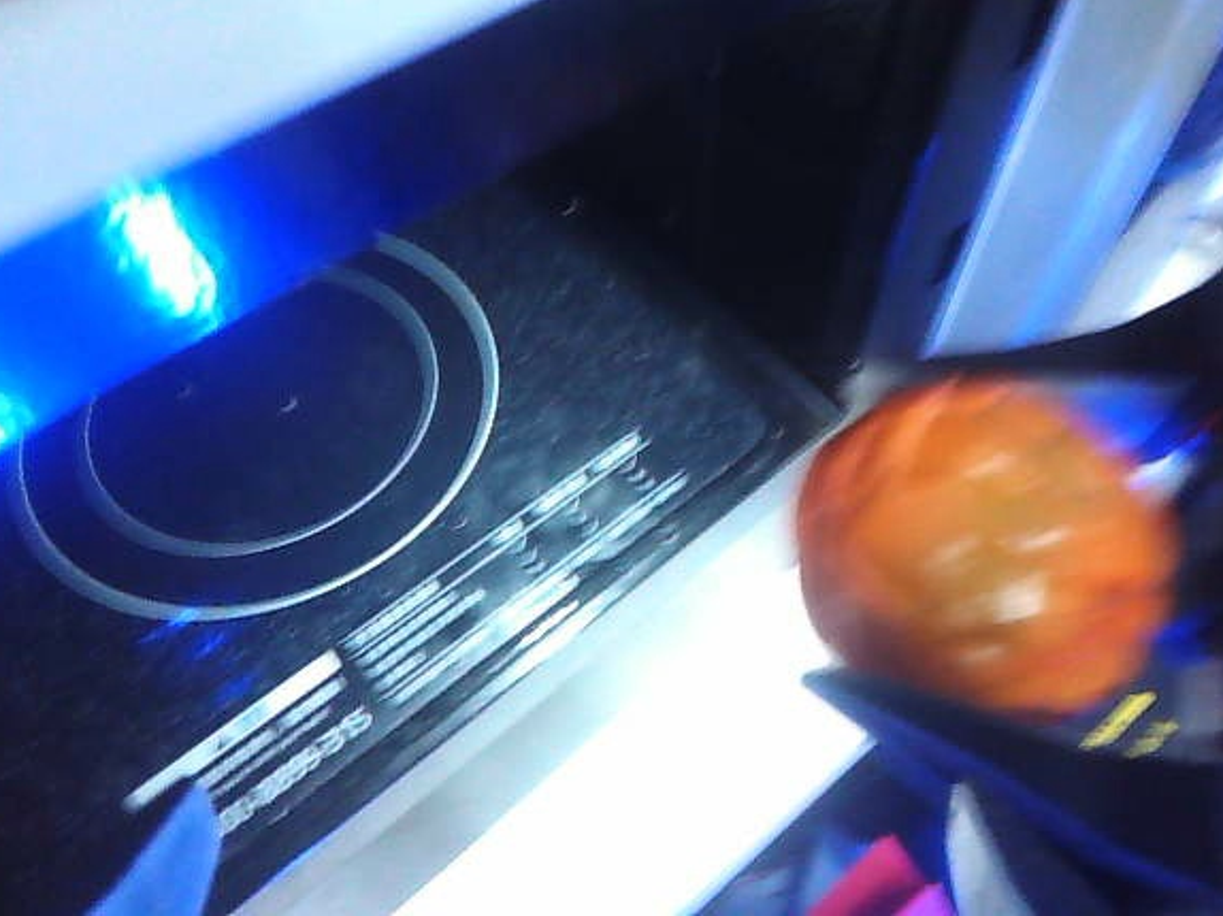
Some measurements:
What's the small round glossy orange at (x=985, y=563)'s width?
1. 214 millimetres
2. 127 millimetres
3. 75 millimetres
3
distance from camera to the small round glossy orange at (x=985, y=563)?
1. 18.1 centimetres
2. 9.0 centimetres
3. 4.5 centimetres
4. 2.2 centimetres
1
